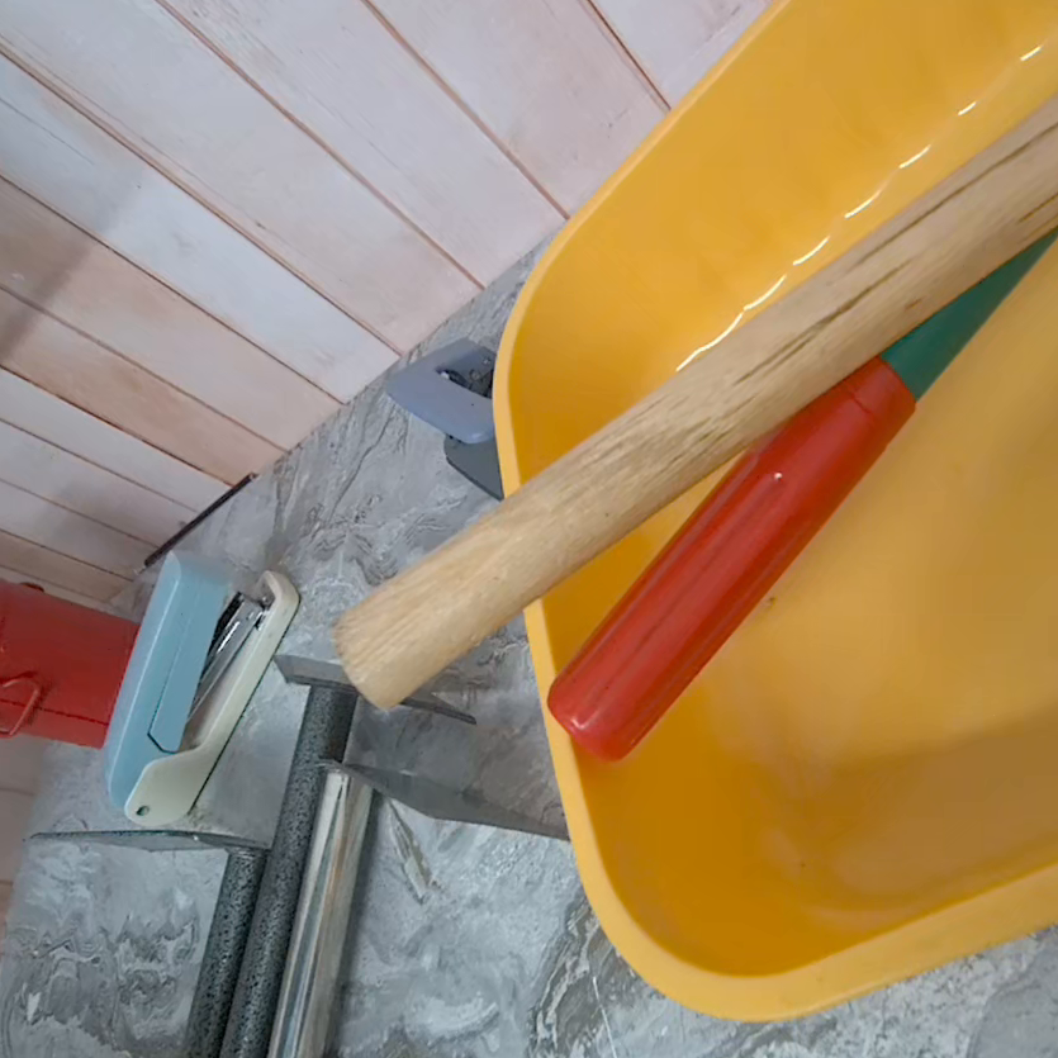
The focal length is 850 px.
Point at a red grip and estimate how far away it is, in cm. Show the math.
Location: (738, 542)
Opposite edges: (572, 739), (887, 365)
Size in the image = sqrt((887 - 572)^2 + (739 - 365)^2) = 489 px
True size: about 11.2 cm
Distance = focal length * true size / size in the image = 850 * 11.2 / 489 = 19.5 cm
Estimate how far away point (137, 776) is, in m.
0.491
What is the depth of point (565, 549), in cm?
19.2
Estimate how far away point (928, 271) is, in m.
0.183
